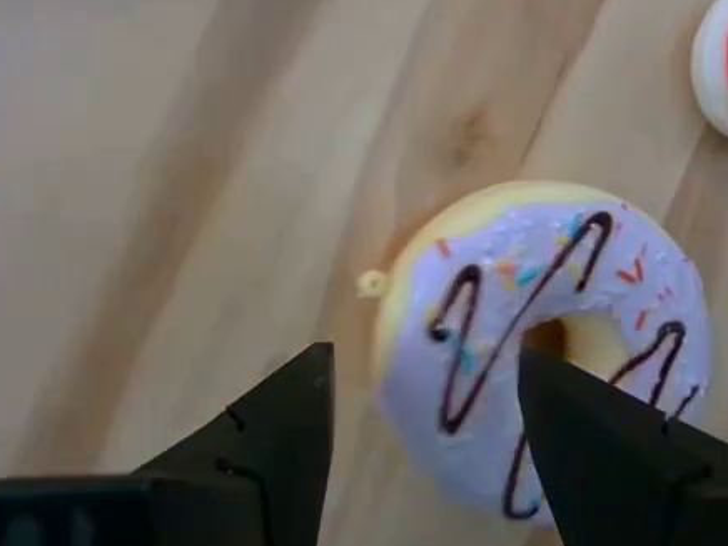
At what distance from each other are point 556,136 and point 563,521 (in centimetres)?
10.2

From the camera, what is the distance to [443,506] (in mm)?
155

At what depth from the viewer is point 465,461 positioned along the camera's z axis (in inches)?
5.10

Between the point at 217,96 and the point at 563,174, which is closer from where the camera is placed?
the point at 217,96

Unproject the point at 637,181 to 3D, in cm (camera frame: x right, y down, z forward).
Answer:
(8.0, -2.7, 15.5)

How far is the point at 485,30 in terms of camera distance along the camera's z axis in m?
0.140

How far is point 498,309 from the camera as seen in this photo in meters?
0.124

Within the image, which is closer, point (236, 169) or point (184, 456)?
point (184, 456)

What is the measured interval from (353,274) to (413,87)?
0.050 m

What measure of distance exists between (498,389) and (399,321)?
2.9cm

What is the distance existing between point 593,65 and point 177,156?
0.372 ft

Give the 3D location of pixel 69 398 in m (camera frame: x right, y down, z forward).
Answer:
(-0.070, 0.030, 0.131)

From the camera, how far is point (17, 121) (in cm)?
12.1

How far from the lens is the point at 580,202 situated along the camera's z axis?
12.7cm

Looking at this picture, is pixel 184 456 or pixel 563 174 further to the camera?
pixel 563 174

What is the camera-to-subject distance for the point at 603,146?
0.151 m

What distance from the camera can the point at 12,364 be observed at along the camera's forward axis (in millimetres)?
127
